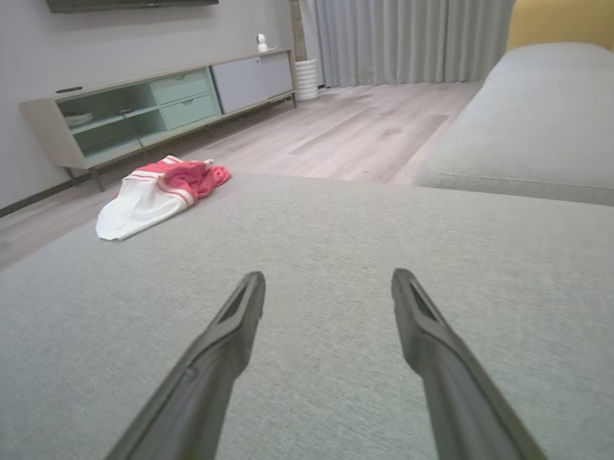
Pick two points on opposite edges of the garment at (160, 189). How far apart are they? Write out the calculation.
Actual size ≈ 18.7 cm
Edges: (97, 221), (213, 163)
Size in the image = √((213 - 97)² + (221 - 163)²) = 130 px
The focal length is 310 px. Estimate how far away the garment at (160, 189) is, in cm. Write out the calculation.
Distance from the camera = focal length · actual size / size in the image = 310 · 18.7 / 130 = 44.6 cm
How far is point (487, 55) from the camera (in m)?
2.960
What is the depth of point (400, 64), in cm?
337.2
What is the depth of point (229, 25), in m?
2.581
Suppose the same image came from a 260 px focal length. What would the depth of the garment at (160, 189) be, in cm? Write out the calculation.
Distance from the camera = focal length · actual size / size in the image = 260 · 18.7 / 130 = 37.4 cm
